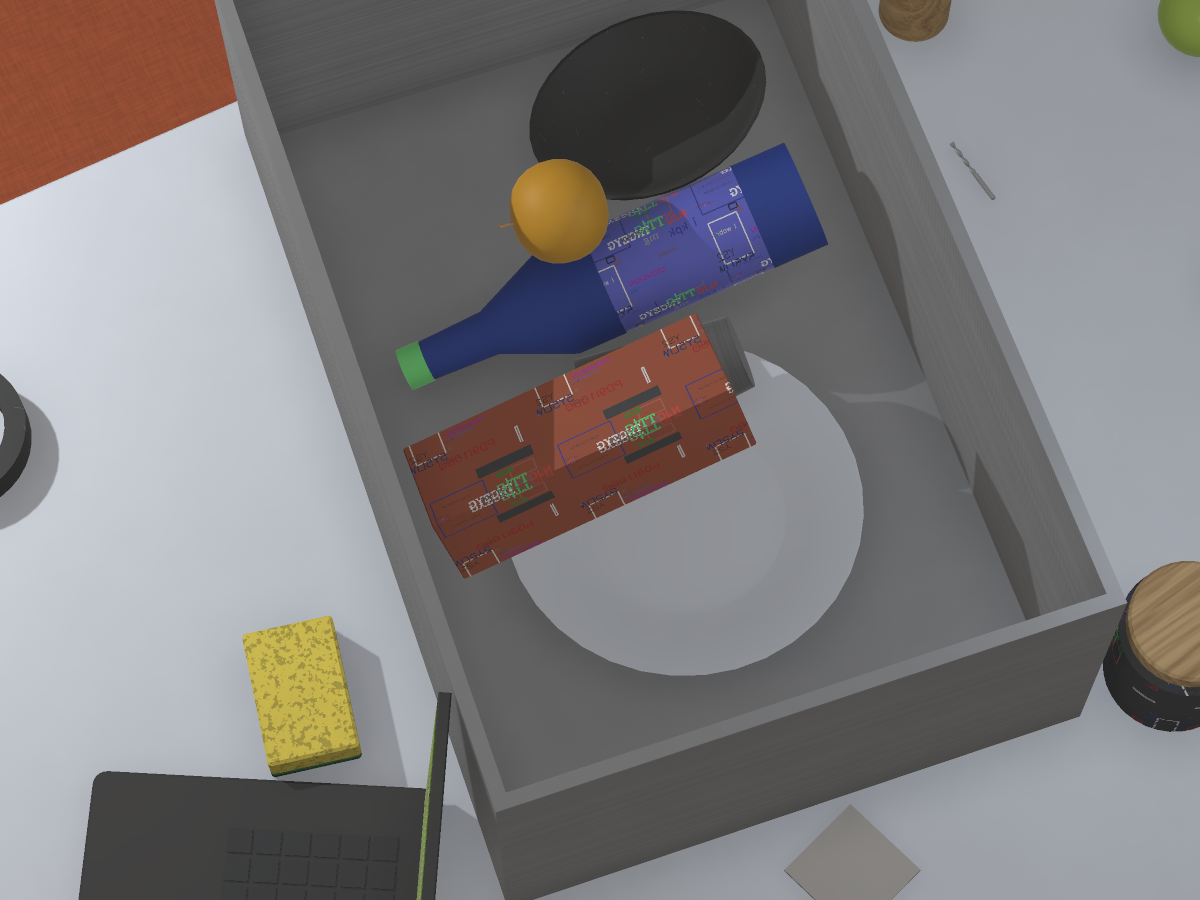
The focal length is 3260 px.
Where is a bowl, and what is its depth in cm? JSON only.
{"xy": [651, 102], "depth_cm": 230.8}
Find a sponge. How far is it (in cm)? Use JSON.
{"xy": [301, 696], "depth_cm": 214.1}
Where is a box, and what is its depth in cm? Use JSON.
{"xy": [578, 446], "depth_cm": 207.5}
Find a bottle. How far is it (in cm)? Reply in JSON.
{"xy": [638, 269], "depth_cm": 219.3}
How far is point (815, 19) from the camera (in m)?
2.24
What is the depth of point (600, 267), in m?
2.20
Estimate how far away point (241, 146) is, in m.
2.33
